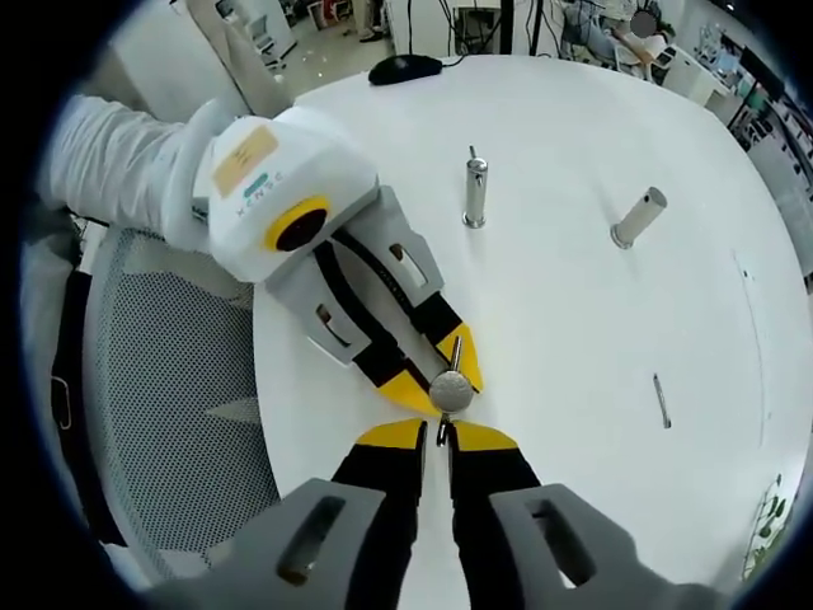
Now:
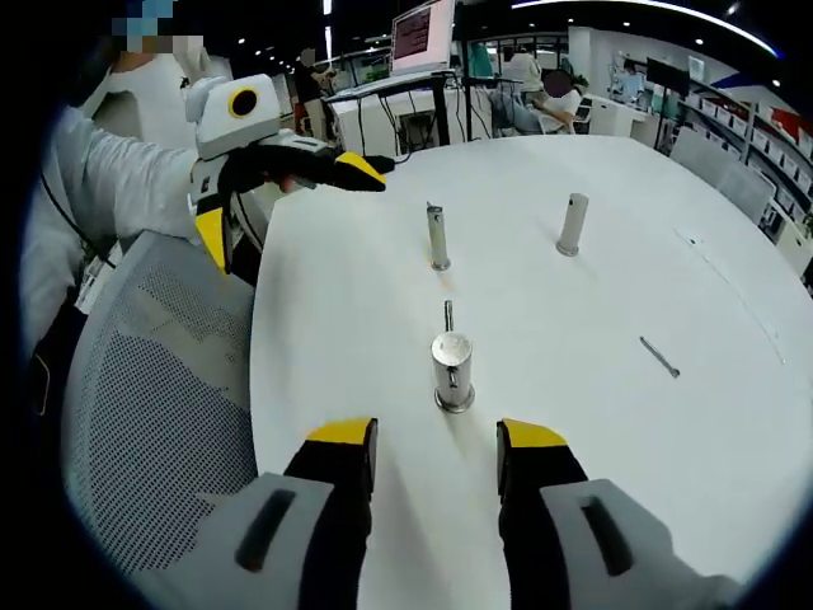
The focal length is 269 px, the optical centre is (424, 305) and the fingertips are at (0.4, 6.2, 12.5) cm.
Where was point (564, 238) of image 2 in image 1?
[622, 226]
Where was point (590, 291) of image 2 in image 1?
[626, 303]
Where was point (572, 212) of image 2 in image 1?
[643, 208]
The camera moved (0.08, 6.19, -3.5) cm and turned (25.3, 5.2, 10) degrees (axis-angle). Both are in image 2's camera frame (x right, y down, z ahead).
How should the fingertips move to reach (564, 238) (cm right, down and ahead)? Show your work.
Same point in image 1: (622, 226)
Lens distortion: too large to triangulate
Depth ≈ 24.2 cm
Right of the camera ≈ 14.3 cm
Down from the camera ≈ -6.9 cm
Offset = (right, down, depth) - fingertips = (14.3, -6.9, 24.2) - (0.4, 6.2, 12.5) = (13.9, -13.1, 11.7) cm
Is that point where the fingertips would close? no
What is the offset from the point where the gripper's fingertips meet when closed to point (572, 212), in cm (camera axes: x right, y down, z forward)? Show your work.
Same point in image 1: (643, 208)
Lens distortion: too large to triangulate
Depth ≈ 21.6 cm
Right of the camera ≈ 14.0 cm
Down from the camera ≈ -8.8 cm
Offset = (right, down, depth) - fingertips = (14.0, -8.8, 21.6) - (0.4, 6.2, 12.5) = (13.6, -15.0, 9.1) cm
Is that point where the fingertips would close? no
